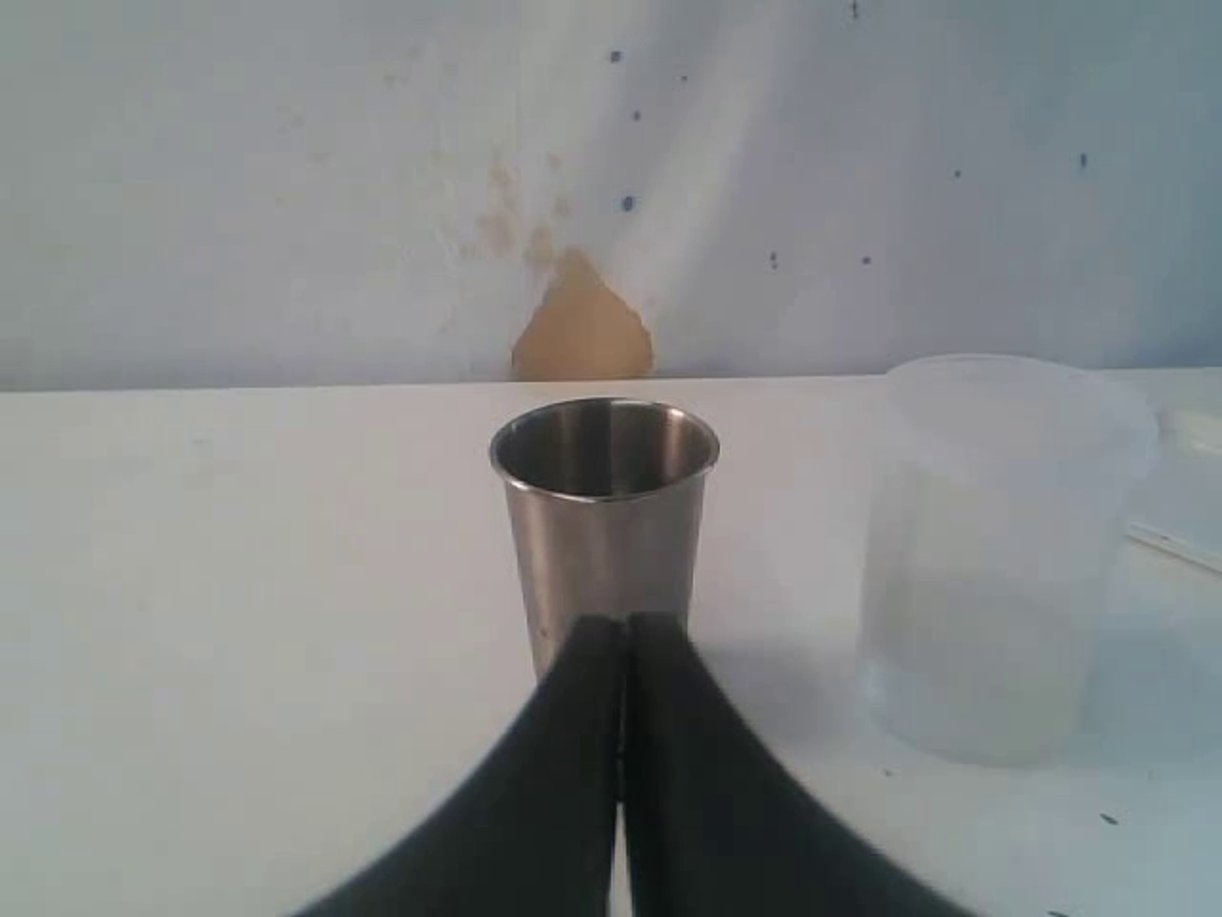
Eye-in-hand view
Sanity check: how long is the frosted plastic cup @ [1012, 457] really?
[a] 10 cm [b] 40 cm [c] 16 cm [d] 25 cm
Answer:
[c]
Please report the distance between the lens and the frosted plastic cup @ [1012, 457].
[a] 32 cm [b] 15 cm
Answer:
[a]
